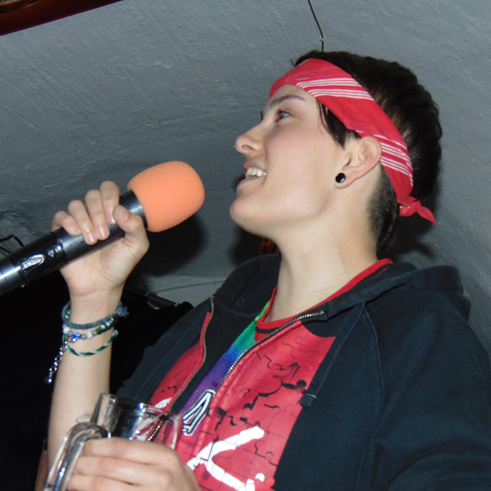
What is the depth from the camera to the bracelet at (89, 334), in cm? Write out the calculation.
Edge pixels: (69, 301), (48, 383)
Real span across the view: about 8.8 cm
Span in the image = sqrt((69 - 48)^2 + (383 - 301)^2) = 85 px
Focal length: about 1130 px
Depth = focal length * real span / span in the image = 1130 * 8.8 / 85 = 117.0 cm
